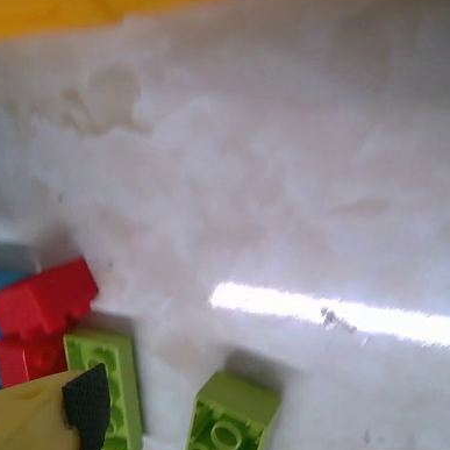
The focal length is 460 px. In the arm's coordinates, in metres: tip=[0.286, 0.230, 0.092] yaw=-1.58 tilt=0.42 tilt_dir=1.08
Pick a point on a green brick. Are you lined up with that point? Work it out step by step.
Green brick: at (227, 435)
Going straight down, the gripper lands at: (367, 262)
Offset right in the image ≈ -0.052 m
Offset up in the image ≈ -0.078 m
Image right, in the arm's axes = (cos(yaw), sin(yaw)) = (cos(-1.58), sin(-1.58)) = (-0.009, -1.000)
Image up, in the arm's axes = (-sin(yaw), cos(yaw)) = (1.000, -0.009)
Move = offset right × image right + offset up × image up = -0.052 × (-0.009, -1.000) + (-0.078) × (1.000, -0.009) = (-0.078, 0.053) m
Target = tip + move = (0.286, 0.230) + (-0.078, 0.053) = (0.208, 0.283) m
Length of the move = √((-0.078)² + 0.053²) = 0.094 m
Lined up (within 0.02 m)? 0.094 ≥ 0.02, so no
